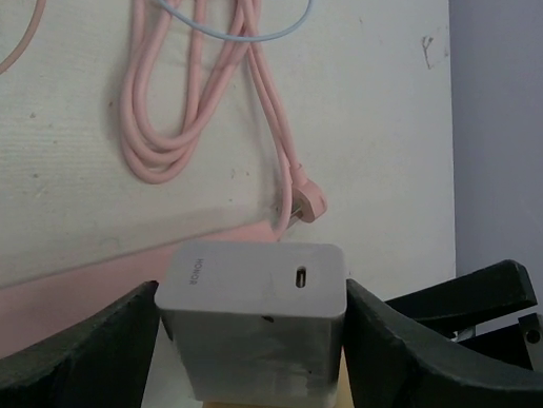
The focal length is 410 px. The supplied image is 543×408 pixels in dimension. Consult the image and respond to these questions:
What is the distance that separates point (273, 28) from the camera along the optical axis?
34.6 cm

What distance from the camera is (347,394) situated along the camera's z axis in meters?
0.148

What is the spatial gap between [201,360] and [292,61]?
0.964ft

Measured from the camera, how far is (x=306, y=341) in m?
0.117

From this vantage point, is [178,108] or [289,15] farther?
[289,15]

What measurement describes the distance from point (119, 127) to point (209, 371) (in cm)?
16.5

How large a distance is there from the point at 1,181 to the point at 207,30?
0.483 ft

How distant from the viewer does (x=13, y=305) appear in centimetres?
16.6

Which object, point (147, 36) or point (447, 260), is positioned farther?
point (447, 260)

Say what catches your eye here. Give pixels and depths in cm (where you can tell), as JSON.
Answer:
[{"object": "coiled pink cable", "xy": [192, 100]}, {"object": "white plug", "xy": [249, 311], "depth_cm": 11.2}]

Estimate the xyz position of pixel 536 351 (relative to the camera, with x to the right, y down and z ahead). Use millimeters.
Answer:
(114, 64, 173)

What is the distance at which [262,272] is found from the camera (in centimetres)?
12.2

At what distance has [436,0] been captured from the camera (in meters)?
0.599

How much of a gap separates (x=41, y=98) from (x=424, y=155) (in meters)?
0.480

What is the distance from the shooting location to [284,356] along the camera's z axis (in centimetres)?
12.4

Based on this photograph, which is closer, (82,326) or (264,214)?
(82,326)

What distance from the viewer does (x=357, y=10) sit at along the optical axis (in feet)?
1.454

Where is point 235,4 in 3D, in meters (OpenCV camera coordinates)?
(-0.028, -0.152, 0.317)
